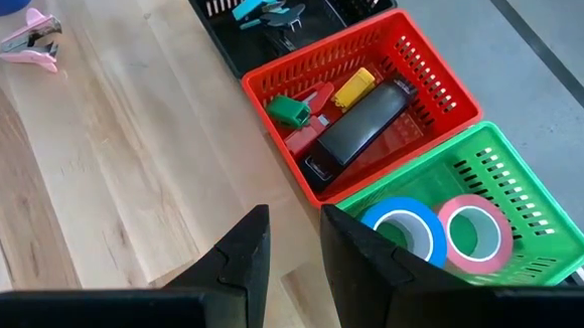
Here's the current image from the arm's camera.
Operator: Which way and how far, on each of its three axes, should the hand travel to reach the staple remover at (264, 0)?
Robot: left: 1.4 cm, up: 8.7 cm, forward: 22.3 cm
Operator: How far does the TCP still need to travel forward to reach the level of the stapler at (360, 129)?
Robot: roughly 13.2 cm
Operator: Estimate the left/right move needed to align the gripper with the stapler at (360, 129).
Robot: right: 5.6 cm
